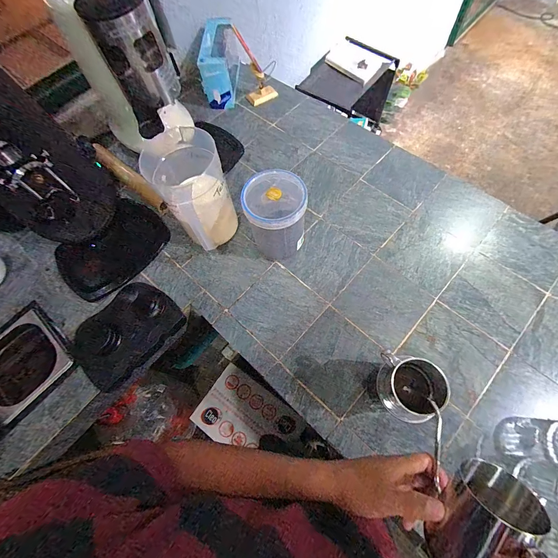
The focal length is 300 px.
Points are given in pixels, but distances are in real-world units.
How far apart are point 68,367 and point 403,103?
2.686 metres

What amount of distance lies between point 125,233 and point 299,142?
520 millimetres

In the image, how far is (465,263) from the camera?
617 millimetres

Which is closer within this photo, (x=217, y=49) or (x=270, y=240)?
(x=270, y=240)

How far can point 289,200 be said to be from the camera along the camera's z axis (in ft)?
2.078

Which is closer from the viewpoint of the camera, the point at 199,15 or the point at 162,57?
the point at 162,57

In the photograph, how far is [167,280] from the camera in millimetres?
655

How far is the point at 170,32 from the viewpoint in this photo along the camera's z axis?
0.844m

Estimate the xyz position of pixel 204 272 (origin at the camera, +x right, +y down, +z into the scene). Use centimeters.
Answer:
(-16.4, -1.5, 65.4)

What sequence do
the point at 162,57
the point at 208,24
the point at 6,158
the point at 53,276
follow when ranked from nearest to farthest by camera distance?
the point at 6,158 < the point at 162,57 < the point at 53,276 < the point at 208,24

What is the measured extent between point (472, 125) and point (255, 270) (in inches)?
96.66

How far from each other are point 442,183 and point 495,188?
1620 millimetres

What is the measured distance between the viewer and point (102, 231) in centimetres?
73.1

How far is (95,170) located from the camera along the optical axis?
28.76 inches

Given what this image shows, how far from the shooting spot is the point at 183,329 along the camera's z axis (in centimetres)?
65.1

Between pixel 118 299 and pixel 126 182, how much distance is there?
318 millimetres

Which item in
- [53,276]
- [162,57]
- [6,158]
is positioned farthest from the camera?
[53,276]

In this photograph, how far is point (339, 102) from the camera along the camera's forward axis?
1282mm

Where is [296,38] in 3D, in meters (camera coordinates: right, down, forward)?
(0.069, -0.965, 1.186)

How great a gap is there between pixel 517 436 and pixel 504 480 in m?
0.281

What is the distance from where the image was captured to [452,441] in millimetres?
488

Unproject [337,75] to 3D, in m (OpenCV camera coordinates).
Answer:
(0.262, -0.909, 1.320)
